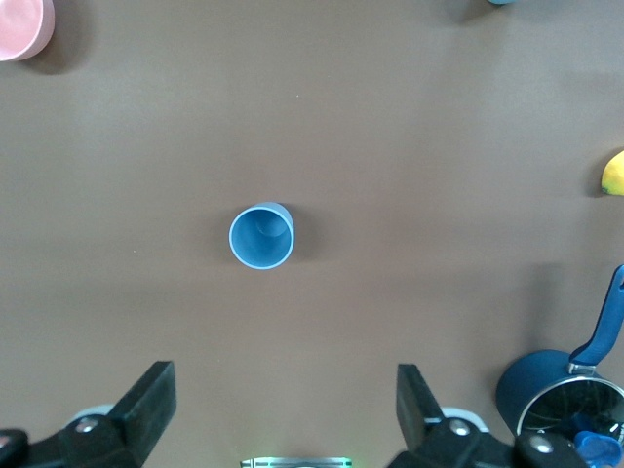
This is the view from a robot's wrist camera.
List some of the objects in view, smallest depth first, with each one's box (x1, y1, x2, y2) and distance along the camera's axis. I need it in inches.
blue cup: [496, 265, 624, 457]; 21.1 in
blue cup: [229, 202, 294, 270]; 21.5 in

